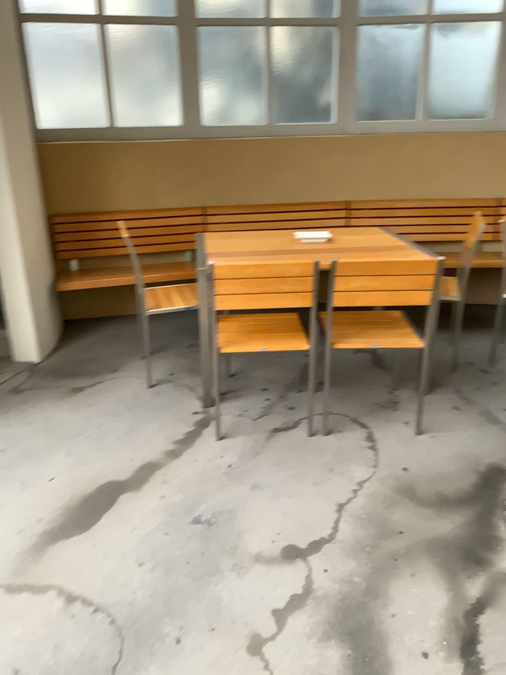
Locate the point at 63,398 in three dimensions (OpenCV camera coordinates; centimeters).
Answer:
(-102, 37, 301)

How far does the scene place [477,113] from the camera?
4172 millimetres

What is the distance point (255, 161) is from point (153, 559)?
10.00 feet

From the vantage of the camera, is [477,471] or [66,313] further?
[66,313]

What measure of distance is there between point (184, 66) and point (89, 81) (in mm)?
664

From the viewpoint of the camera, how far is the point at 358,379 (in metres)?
3.18

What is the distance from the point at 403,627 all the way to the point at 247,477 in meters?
0.87

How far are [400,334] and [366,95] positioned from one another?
7.64 feet

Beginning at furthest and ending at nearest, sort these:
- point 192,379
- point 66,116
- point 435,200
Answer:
1. point 435,200
2. point 66,116
3. point 192,379

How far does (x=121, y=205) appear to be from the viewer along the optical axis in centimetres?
399

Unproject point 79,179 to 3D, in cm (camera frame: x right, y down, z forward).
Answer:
(-119, -104, 387)

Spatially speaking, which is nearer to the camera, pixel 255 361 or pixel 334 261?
pixel 334 261

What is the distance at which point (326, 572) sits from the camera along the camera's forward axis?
1.81 metres

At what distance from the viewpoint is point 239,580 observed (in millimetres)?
1789

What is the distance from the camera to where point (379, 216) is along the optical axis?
4.15m

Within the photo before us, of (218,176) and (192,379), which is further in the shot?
(218,176)

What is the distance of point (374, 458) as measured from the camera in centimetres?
243

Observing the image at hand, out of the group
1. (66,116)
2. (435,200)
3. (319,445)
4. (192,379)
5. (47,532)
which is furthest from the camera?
(435,200)

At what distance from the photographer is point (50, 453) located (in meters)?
2.50

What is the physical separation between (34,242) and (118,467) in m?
1.72

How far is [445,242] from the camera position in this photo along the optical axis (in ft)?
12.5

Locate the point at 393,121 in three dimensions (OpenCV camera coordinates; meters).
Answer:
(1.05, -1.56, 4.19)

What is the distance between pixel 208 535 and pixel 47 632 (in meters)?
0.59
